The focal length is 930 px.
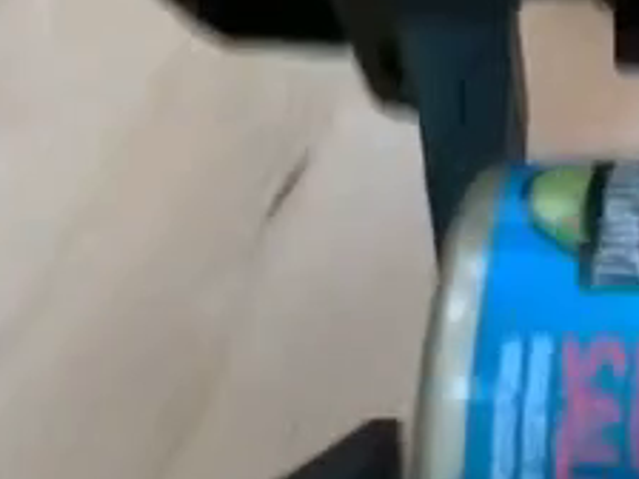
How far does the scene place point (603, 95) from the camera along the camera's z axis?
0.327m

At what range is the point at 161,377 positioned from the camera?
0.705 feet

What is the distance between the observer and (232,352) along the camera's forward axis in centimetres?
22.3

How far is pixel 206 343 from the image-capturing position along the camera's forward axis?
0.223m

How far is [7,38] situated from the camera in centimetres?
27.2

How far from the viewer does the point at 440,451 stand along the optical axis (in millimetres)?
83

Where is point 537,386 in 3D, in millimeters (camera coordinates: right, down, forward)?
(20, 13, 81)

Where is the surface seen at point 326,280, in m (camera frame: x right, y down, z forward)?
(0.003, 0.011, 0.243)

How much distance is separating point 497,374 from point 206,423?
13.5 cm

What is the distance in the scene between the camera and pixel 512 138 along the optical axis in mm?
132

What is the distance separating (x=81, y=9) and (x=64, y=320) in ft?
0.354

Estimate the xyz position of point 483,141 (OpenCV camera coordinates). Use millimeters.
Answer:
(24, -14, 131)

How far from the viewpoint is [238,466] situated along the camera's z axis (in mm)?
204

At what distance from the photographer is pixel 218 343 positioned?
223mm

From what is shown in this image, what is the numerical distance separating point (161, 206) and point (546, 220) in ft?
0.546

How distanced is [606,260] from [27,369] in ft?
0.506

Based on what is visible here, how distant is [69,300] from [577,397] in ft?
0.535
